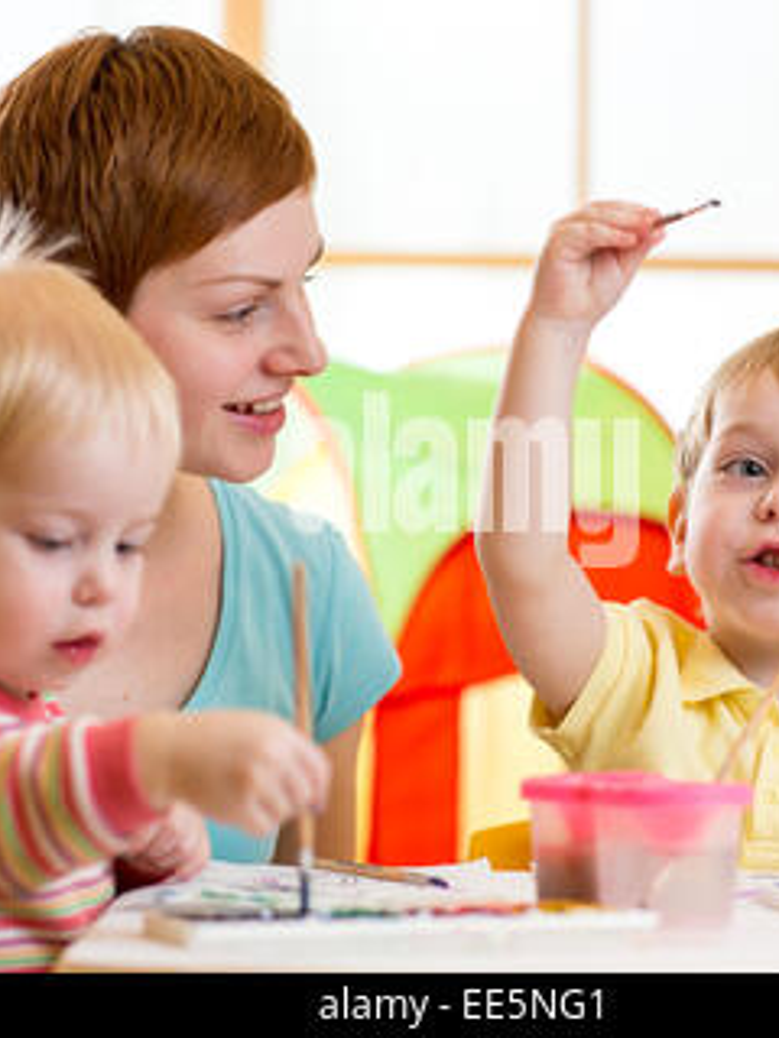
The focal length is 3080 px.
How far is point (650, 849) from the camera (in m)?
1.119
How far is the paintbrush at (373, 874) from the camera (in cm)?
125.8
